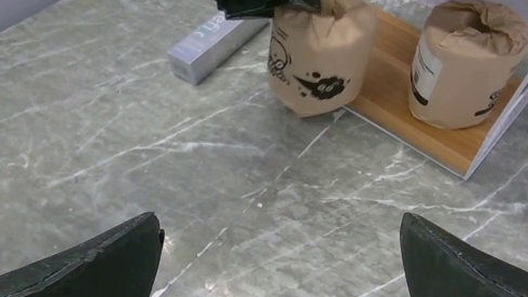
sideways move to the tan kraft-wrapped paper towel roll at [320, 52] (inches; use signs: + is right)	1.2
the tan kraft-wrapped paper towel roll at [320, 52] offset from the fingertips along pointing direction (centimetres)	29.4
